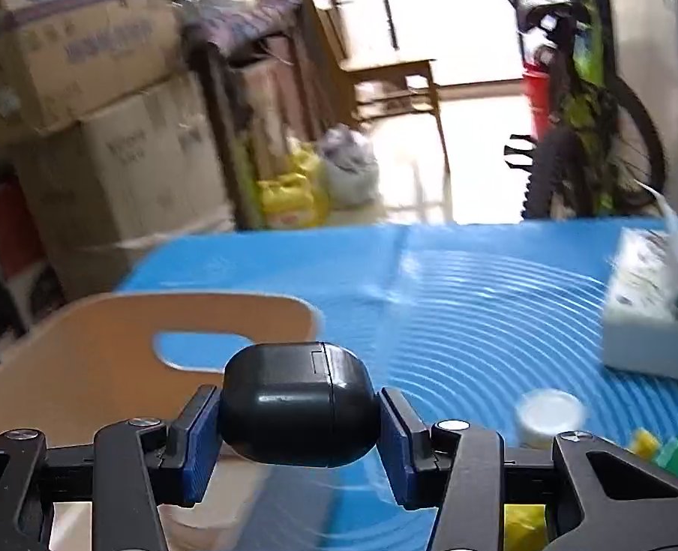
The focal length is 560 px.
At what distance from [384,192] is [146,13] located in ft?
3.482

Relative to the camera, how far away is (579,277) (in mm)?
475

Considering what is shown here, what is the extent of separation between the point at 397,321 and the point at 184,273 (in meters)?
0.279

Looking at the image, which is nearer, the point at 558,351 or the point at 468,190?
the point at 558,351

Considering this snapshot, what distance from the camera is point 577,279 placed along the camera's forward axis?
473mm

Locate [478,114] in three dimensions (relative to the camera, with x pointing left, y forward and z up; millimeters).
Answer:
(-681, 2591, 778)

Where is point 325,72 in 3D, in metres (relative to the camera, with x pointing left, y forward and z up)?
(0.041, 1.930, 0.731)

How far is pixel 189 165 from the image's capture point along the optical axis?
1.171 meters

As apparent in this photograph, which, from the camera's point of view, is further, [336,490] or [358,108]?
[358,108]

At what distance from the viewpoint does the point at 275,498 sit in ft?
0.714

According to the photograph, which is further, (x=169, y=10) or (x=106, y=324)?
(x=169, y=10)

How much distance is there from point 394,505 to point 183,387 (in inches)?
6.30

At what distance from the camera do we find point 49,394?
32.9 cm

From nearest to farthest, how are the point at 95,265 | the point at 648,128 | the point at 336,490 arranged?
the point at 336,490
the point at 95,265
the point at 648,128

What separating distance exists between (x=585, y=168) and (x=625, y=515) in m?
0.824

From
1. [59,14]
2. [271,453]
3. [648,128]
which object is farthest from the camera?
[648,128]

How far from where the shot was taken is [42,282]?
43.46 inches

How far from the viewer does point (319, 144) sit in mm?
1912

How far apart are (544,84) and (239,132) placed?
1.124 m

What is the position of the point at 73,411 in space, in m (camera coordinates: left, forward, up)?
(0.181, 0.347, -0.094)

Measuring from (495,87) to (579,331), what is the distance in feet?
8.980

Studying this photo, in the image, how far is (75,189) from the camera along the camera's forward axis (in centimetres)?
95.5

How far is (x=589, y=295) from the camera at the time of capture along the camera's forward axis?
0.447 metres
